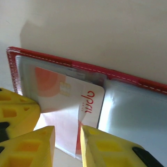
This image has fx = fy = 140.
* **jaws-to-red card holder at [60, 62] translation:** 0.006 metres to the left, 0.042 metres up, 0.025 metres forward.
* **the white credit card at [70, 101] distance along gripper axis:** 0.017 metres.
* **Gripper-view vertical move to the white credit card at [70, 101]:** Up.
